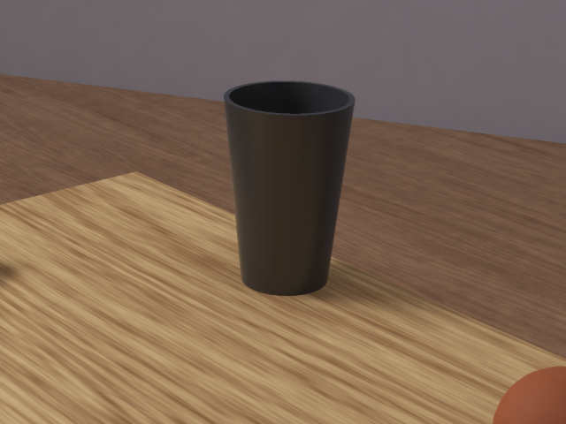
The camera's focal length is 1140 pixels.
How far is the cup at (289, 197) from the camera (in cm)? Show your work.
True size ≈ 12.5 cm
Endpoints: (289, 81), (289, 295)
Size in the image = 295 - 81 = 214 px
Depth = focal length × true size / size in the image = 1140 × 12.5 / 214 = 66.6 cm
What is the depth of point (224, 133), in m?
4.002
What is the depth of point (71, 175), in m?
3.549
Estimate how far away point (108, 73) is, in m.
4.536
